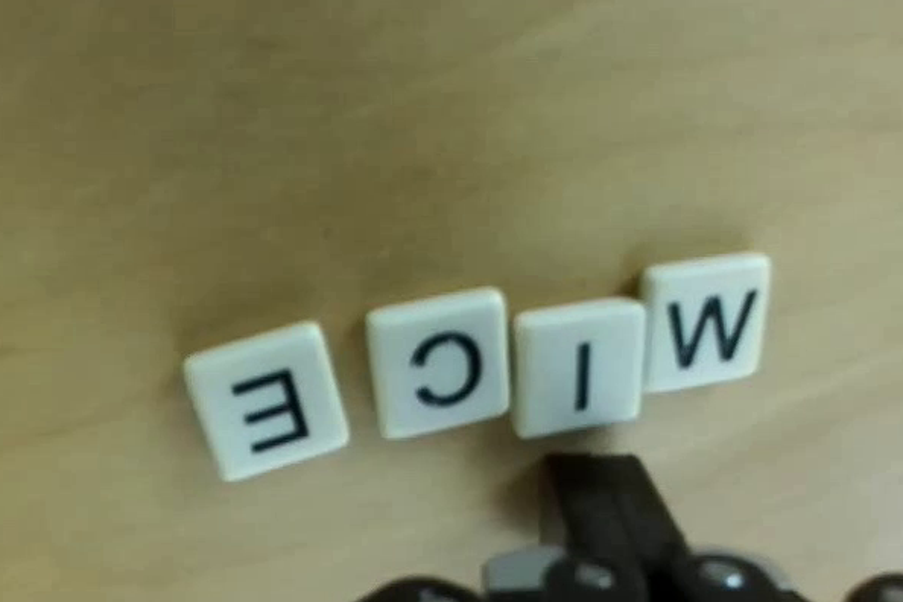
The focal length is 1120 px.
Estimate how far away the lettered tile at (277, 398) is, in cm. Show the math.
True size: about 1.8 cm
Edge pixels: (201, 421), (335, 382)
Apparent size = sqrt((335 - 201)^2 + (421 - 382)^2) = 140 px
Depth = focal length * true size / apparent size = 1120 * 1.8 / 140 = 14.4 cm
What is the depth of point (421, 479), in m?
0.163
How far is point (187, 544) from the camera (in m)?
0.159
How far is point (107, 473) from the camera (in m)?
0.150
